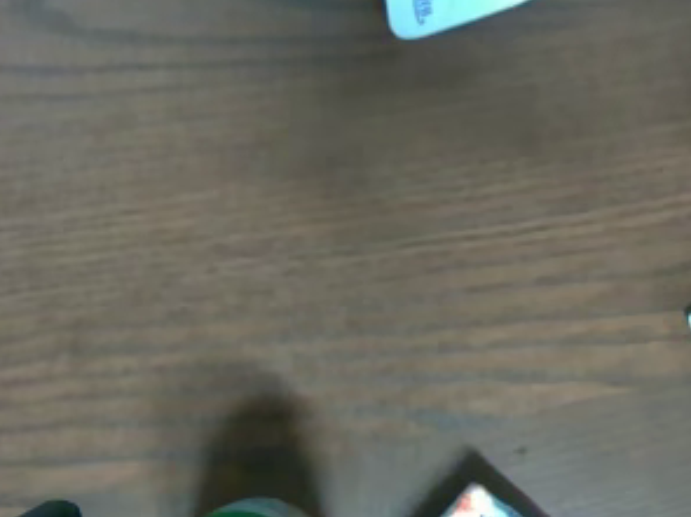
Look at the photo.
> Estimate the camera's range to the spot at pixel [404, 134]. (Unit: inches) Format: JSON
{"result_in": 15}
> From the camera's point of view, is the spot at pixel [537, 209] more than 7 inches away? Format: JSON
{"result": true}
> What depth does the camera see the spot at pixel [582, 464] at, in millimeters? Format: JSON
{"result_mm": 343}
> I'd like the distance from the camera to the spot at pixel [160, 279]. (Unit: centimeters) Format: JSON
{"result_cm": 37}
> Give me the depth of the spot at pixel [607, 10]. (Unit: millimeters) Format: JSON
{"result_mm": 391}
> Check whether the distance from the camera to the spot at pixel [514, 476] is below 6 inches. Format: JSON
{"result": false}
